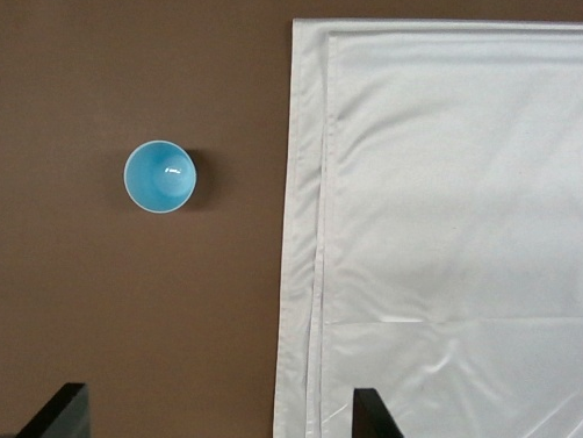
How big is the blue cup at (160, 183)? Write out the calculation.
Real span ≈ 8.0 cm
Opposite edges: (160, 141), (160, 213)
Span in the image = 213 - 141 = 72 px
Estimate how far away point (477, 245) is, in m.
0.559
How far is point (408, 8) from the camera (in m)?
0.520
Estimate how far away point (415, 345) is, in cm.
58.0
